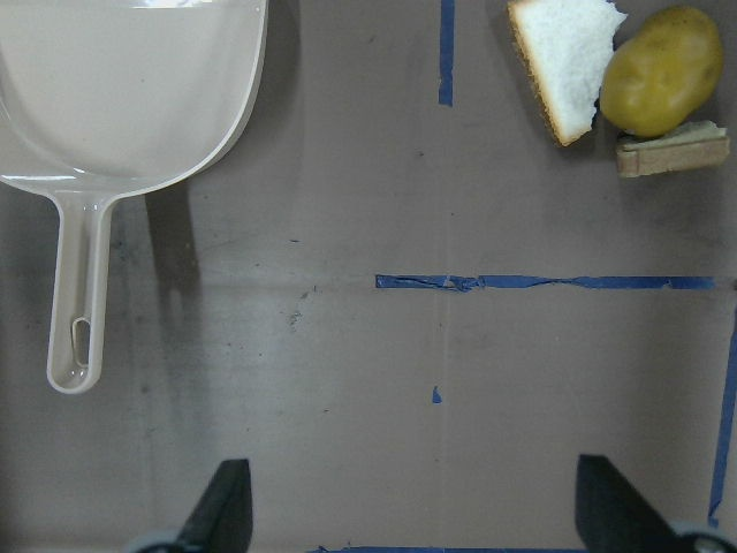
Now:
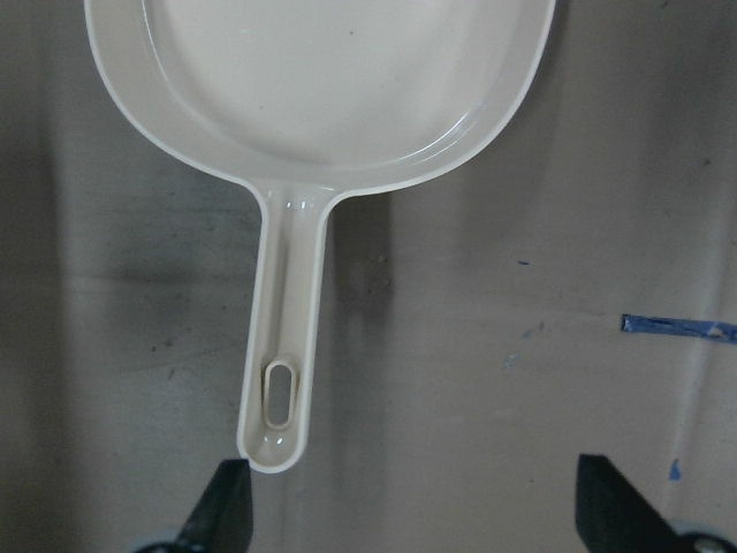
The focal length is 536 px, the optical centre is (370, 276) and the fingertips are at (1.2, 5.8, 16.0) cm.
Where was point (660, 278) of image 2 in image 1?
[399, 245]
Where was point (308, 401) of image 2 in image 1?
[97, 344]
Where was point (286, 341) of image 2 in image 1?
[88, 304]
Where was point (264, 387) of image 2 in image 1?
[72, 337]
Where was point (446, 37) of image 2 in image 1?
[211, 78]
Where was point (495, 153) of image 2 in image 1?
[261, 160]
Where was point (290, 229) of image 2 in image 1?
[89, 226]
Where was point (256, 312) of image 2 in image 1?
[57, 284]
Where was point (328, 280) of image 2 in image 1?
[151, 264]
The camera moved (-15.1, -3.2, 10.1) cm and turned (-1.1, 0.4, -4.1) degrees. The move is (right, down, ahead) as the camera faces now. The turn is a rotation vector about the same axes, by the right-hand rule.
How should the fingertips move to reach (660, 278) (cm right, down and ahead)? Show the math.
Same point in image 1: (399, 245)
Lens distortion: small
Corrected for the turn = (399, 245) rotated by (1.1, -0.4, 4.1) degrees = (398, 237)
Parallax in x = 398 − 660 = -262 px
Pixels from centre = 398 − 370 = 28 px
Depth = (focal length × move right − pixels from centre × move ahead) / parallax = (536 × (-15.1) − 28 × 10.1) / (-262) = (-8093.6 − 282.8) / (-262) = -8376.4 / (-262) = 32.0 cm
Right of the camera = (x − centre x) × depth / focal length = (660 − 370) × 32.0 / 536 = 17.3 cm
Down from the camera = (y − centre y) × depth / focal length = (278 − 276) × 32.0 / 536 = 0.1 cm
Offset = (right, down, depth) − fingertips = (17.3, 0.1, 32.0) − (1.2, 5.8, 16.0) = (16.1, -5.7, 16.0) cm
Is that point where the fingertips would close? no
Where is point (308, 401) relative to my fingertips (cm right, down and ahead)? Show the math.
Same point in image 1: (97, 344)
Lens distortion: small
Corrected for the turn = (97, 344) rotated by (1.1, -0.4, 4.1) degrees = (89, 314)
Parallax in x = 89 − 308 = -219 px
Pixels from centre = 89 − 370 = -281 px
Depth = (focal length × move right − pixels from centre × move ahead) / parallax = (536 × (-15.1) − (-281) × 10.1) / (-219) = (-8093.6 − (-2838.1)) / (-219) = -5255.5 / (-219) = 24.0 cm
Right of the camera = (x − centre x) × depth / focal length = (308 − 370) × 24.0 / 536 = -2.8 cm
Down from the camera = (y − centre y) × depth / focal length = (401 − 276) × 24.0 / 536 = 5.6 cm
Offset = (right, down, depth) − fingertips = (-2.8, 5.6, 24.0) − (1.2, 5.8, 16.0) = (-4.0, -0.2, 8.0) cm
Is that point where the fingertips would close? no
